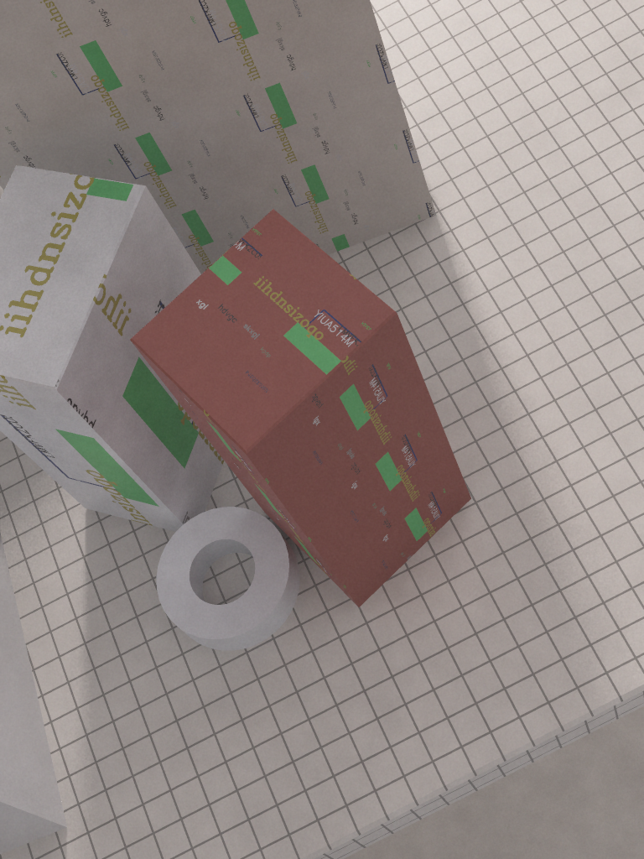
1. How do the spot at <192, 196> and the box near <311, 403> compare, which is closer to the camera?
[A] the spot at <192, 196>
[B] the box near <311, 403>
[B]
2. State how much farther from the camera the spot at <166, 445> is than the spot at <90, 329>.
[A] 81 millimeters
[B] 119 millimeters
[A]
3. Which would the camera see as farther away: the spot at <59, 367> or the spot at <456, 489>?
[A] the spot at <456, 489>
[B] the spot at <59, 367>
[A]
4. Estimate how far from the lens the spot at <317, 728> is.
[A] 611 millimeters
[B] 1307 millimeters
[A]
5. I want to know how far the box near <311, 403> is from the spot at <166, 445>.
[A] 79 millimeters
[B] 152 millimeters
[B]
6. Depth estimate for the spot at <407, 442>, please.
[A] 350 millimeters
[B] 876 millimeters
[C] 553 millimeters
[C]
